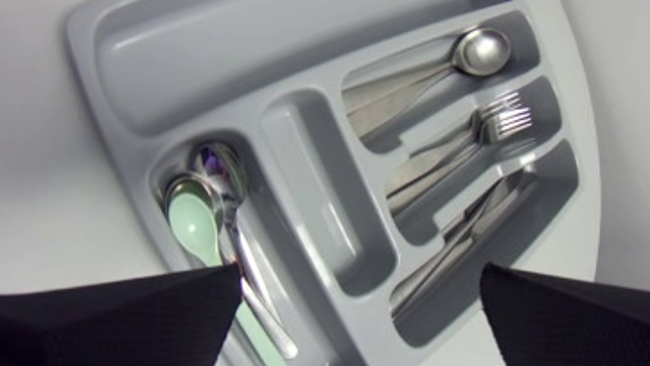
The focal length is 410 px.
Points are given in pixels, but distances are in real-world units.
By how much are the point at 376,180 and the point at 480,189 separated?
12.5 cm

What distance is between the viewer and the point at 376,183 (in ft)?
0.788

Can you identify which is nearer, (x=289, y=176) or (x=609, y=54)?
(x=289, y=176)

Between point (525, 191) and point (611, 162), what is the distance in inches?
12.52

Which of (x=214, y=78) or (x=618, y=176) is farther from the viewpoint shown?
(x=618, y=176)

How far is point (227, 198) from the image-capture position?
0.226m

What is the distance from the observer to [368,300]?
0.238 meters

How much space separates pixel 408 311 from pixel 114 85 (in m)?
0.249

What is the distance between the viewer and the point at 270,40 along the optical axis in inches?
10.09

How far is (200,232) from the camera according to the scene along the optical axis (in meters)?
0.218

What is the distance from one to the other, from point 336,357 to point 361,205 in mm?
108

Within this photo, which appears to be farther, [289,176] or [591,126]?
[591,126]

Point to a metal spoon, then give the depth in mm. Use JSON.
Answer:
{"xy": [435, 70], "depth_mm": 317}

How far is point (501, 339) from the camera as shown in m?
0.089

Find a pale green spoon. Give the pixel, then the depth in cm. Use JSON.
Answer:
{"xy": [196, 226], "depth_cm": 21.6}

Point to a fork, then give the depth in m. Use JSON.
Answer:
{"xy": [482, 133], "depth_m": 0.351}

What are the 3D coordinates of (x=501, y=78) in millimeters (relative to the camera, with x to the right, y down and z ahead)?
(156, -93, 330)

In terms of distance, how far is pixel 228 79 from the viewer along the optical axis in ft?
0.790

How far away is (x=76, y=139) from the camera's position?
198 mm

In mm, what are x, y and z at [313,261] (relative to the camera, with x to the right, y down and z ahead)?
(-7, 43, 225)
